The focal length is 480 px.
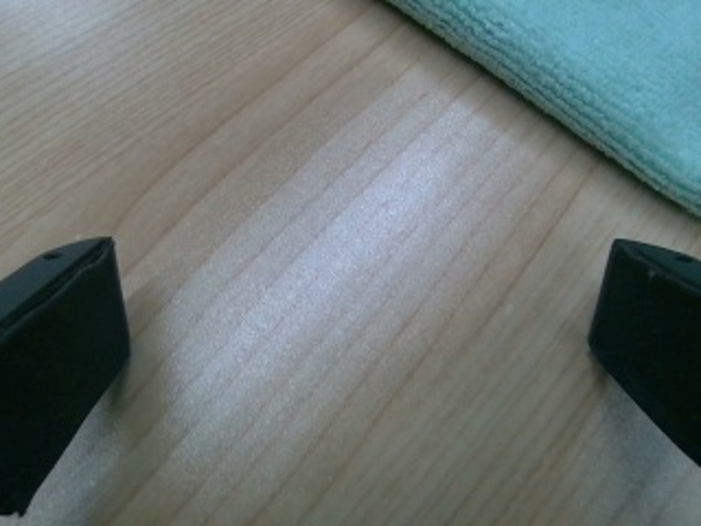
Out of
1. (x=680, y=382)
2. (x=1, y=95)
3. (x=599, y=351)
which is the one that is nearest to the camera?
(x=680, y=382)

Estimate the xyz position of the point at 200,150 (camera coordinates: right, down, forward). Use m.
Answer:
(-0.036, -0.027, 0.112)

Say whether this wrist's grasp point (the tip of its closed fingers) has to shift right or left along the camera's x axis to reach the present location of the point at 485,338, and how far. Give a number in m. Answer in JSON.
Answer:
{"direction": "right", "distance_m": 0.028}

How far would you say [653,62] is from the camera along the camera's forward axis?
117 mm

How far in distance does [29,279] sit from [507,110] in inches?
4.33

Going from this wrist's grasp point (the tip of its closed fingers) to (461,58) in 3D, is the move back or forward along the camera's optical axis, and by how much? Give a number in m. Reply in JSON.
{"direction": "forward", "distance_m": 0.020}

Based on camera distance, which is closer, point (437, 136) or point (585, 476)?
point (585, 476)

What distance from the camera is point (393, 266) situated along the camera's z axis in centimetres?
10.3

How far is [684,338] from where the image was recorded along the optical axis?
6.9cm

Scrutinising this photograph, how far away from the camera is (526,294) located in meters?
0.103

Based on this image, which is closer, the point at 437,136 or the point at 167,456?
the point at 167,456

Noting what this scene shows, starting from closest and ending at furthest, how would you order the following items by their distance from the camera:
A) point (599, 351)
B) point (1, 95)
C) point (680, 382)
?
point (680, 382)
point (599, 351)
point (1, 95)

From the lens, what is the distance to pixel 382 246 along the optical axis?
4.13 inches

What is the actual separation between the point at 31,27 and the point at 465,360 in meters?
0.141

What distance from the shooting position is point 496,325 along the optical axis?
9.9 centimetres

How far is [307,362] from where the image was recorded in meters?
0.094

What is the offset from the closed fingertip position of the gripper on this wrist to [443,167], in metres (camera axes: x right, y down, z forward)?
(0.022, -0.018, 0.006)

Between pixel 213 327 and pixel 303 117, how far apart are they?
0.056 m

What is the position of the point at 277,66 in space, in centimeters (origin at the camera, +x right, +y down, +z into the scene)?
(-1.9, -5.1, 12.4)

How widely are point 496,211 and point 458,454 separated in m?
0.053

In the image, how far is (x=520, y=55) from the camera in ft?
0.388

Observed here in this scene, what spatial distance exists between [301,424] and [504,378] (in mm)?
41

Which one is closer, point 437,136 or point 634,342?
point 634,342

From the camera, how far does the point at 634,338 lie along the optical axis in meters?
0.079

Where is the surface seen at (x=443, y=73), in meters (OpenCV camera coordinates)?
(0.024, -0.050, 0.126)

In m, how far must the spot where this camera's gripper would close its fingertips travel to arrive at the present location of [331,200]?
0.011

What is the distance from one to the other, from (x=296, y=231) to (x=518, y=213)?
5.0cm
